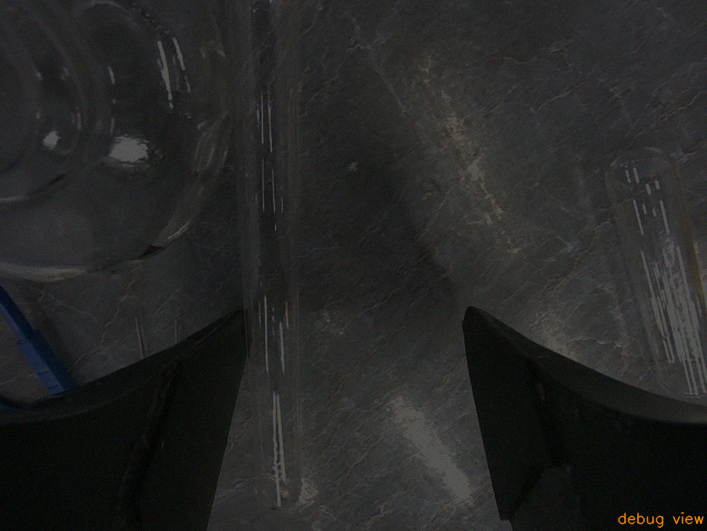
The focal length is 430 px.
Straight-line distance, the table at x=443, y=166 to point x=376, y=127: 2.5 centimetres.
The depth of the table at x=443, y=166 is 13.9 centimetres.
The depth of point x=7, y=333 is 14.6 centimetres.
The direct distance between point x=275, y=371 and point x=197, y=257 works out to 5.2 centimetres.
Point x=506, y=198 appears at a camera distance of 14.5 centimetres.
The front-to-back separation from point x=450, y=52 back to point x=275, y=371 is 3.7 centimetres.
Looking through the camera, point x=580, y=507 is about 7.3 centimetres away.
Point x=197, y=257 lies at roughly 14.3 centimetres from the camera.
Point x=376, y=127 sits 13.2 centimetres from the camera.
